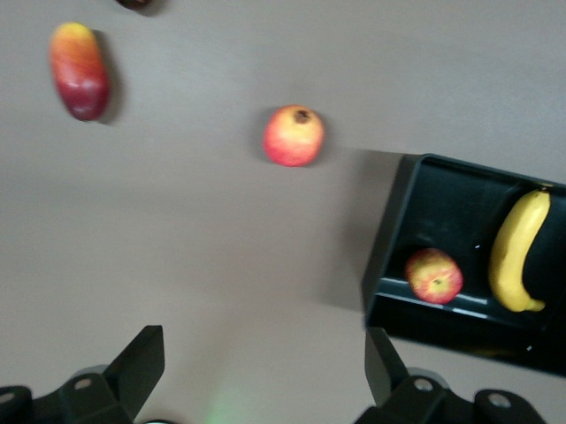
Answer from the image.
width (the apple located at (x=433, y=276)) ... 8cm
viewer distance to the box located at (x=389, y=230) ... 44cm
